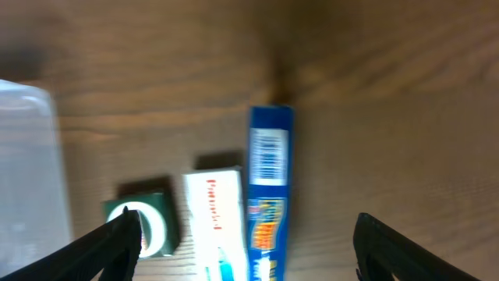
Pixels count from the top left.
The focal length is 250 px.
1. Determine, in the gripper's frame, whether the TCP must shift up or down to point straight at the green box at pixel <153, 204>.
In gripper coordinates, pointing straight at the green box at pixel <153, 204> requires the gripper to move down.
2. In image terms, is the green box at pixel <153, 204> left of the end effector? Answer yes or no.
yes
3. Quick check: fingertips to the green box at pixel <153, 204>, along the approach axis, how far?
The green box at pixel <153, 204> is 12.1 centimeters ahead.
